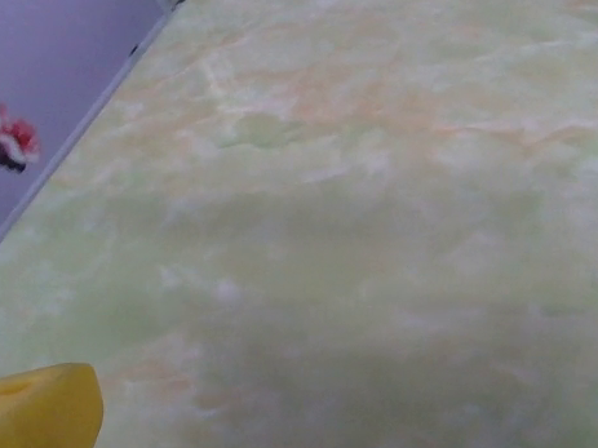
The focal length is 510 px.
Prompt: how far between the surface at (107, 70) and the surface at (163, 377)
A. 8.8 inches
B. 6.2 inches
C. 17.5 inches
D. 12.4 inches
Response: D. 12.4 inches

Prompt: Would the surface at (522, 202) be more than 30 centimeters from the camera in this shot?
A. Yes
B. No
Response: B. No

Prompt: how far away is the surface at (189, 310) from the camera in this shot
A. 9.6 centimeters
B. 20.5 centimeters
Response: B. 20.5 centimeters

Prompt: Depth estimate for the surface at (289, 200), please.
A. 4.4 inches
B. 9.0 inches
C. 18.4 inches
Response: B. 9.0 inches

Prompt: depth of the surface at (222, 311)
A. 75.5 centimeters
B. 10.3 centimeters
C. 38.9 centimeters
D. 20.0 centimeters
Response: D. 20.0 centimeters

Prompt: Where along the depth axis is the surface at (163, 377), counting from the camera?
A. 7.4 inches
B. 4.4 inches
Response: A. 7.4 inches

